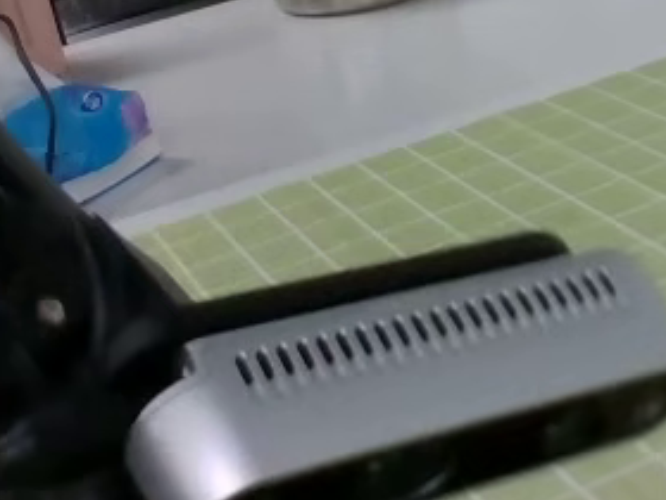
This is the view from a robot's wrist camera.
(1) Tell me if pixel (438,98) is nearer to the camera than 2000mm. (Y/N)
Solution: Y
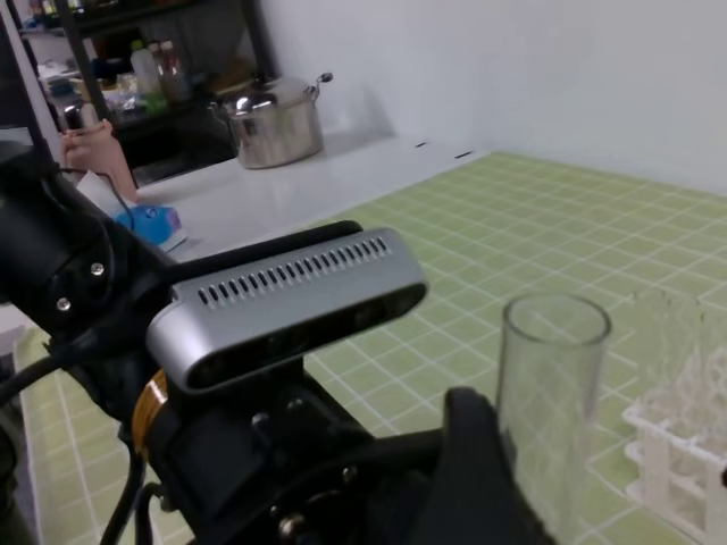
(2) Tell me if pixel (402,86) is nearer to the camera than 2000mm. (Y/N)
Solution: Y
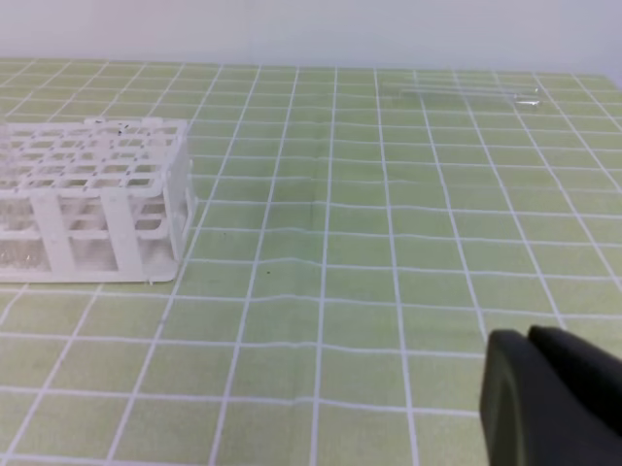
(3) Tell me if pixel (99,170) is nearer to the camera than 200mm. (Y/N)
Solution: N
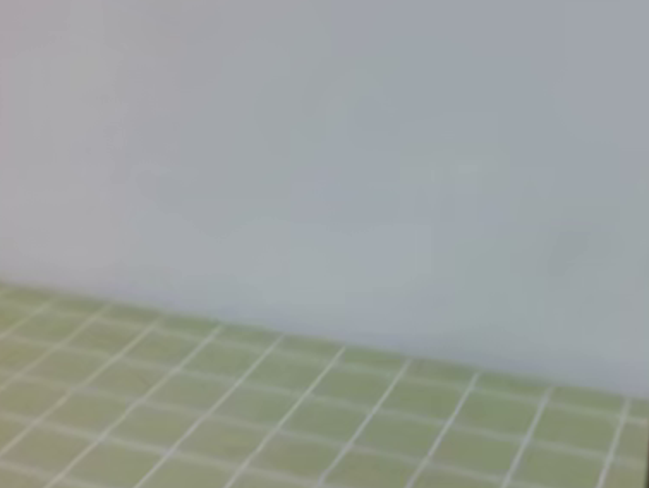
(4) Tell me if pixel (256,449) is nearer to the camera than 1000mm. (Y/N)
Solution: Y
